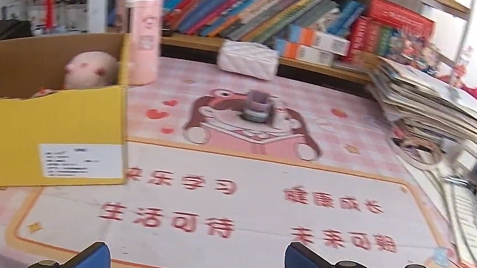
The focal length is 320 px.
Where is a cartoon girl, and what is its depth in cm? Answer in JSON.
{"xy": [217, 124], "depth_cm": 46.9}
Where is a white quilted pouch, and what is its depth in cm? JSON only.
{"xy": [254, 60], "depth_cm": 60.8}
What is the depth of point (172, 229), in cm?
29.9
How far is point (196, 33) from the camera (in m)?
0.740
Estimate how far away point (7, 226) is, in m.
0.269
